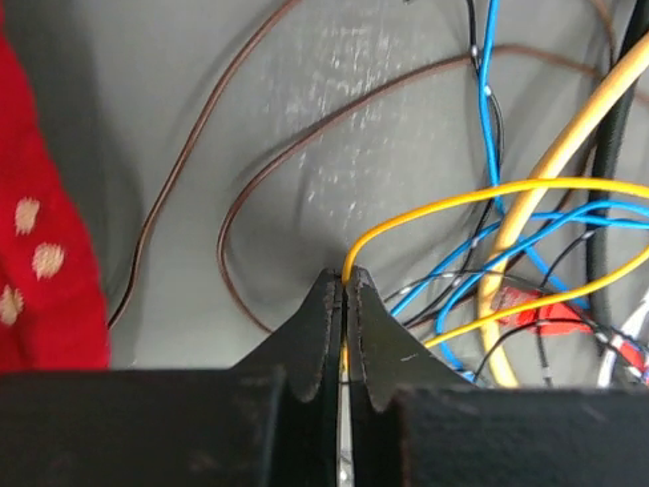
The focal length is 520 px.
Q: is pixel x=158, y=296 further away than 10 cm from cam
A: Yes
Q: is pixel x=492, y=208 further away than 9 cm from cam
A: Yes
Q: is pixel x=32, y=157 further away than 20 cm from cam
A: No
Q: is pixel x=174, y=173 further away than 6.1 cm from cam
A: Yes
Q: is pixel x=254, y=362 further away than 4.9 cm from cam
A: Yes
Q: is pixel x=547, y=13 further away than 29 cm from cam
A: No
